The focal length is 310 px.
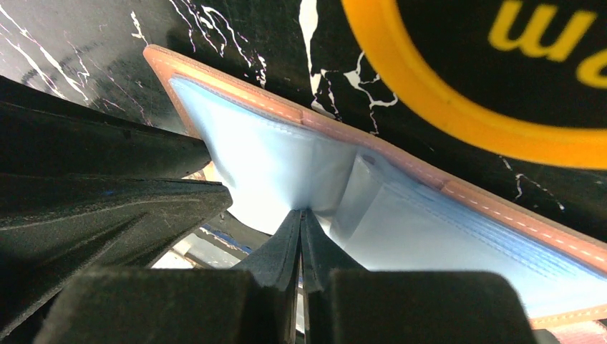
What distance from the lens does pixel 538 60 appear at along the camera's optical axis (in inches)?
1.33

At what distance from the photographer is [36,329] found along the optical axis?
98 mm

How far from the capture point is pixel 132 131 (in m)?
0.12

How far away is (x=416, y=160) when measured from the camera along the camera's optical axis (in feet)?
0.26

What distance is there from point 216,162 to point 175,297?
0.371ft

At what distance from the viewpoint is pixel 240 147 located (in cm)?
11.7

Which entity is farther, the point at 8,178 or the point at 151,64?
the point at 151,64

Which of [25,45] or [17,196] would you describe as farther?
[25,45]

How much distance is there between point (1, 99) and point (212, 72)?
6.3cm

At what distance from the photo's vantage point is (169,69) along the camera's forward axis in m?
0.10

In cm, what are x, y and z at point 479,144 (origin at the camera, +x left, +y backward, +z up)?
(-2.6, -4.6, 0.5)

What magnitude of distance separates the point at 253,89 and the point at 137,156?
0.06 metres

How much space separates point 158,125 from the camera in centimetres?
16.1

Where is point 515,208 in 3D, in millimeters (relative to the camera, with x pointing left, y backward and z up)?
(-51, -75, -8)

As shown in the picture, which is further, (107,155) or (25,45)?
(25,45)

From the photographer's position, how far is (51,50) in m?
0.15

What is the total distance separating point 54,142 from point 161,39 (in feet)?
0.17
